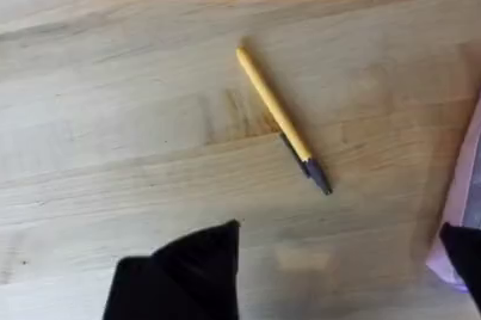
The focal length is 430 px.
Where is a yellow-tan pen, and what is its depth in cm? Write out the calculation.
Position in the image: (290, 136)
Endpoints: (236, 50), (327, 194)
Apparent size = √((327 - 236)² + (194 - 50)²) = 170 px
Actual size ≈ 14.5 cm
Distance = focal length × actual size / apparent size = 430 × 14.5 / 170 = 36.7 cm
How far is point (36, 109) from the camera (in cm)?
39.7
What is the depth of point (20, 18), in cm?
40.5
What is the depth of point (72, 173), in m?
0.388
